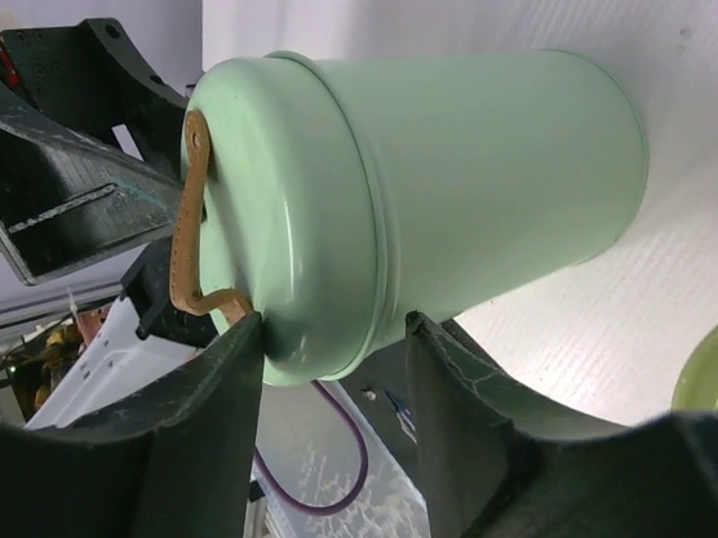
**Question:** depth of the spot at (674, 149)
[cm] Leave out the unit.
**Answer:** 19.7

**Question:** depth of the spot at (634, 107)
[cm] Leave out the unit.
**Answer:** 20.4

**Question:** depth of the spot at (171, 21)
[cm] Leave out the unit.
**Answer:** 56.2

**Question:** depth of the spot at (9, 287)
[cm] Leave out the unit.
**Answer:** 62.9

